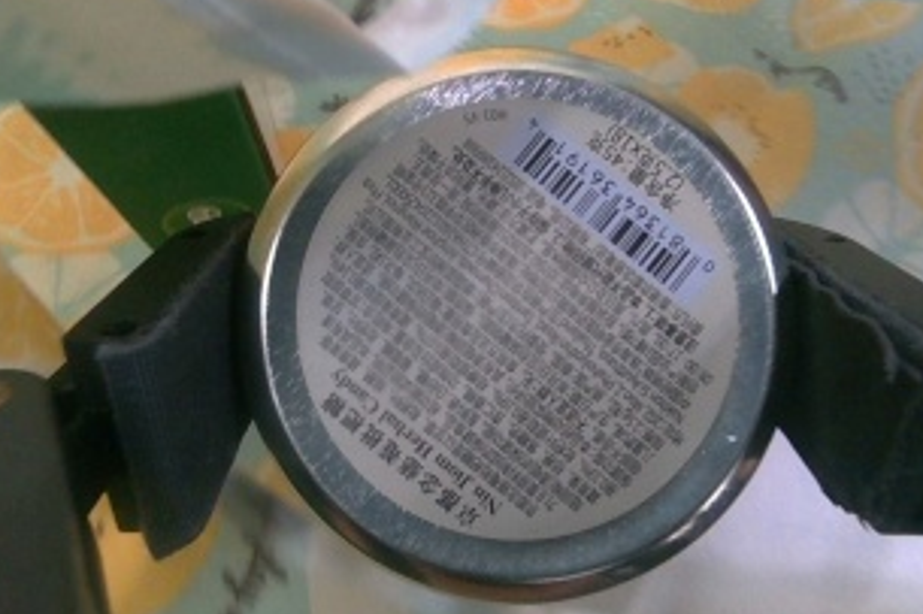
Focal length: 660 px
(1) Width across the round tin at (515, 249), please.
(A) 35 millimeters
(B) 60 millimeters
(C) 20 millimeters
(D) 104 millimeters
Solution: (B) 60 millimeters
